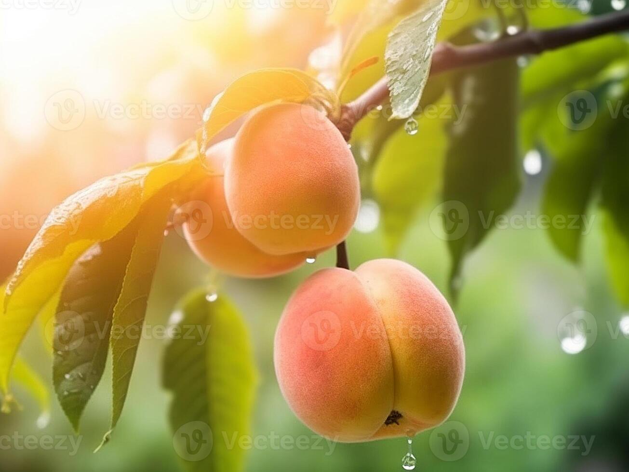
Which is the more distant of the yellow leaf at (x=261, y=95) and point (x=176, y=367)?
point (x=176, y=367)
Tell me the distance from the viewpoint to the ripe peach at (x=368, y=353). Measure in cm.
38.9 cm
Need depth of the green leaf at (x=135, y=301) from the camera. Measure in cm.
38.9 cm
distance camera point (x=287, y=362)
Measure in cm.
40.8 cm
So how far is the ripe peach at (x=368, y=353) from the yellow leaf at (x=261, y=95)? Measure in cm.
10.2 cm
